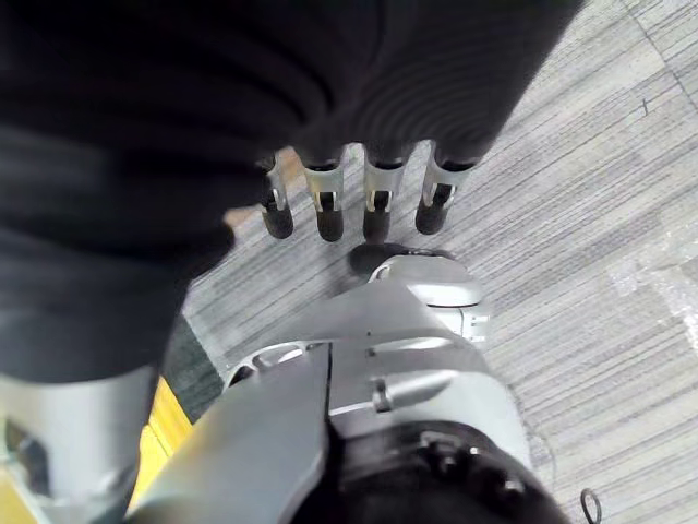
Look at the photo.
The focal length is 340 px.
**depth of point (396, 211)
Answer in a sentence.**
In this image, the depth of point (396, 211) is roughly 0.552 m.

**Who's closer to the camera, point (292, 133) or point (681, 301)? Answer in a sentence.**
Between point (292, 133) and point (681, 301), the one more in the foreground is point (292, 133).

**Which one is deeper in the image, point (345, 78) or point (440, 423)? Answer in a sentence.**
Of the pair point (440, 423) and point (345, 78), the one farther out is point (440, 423).

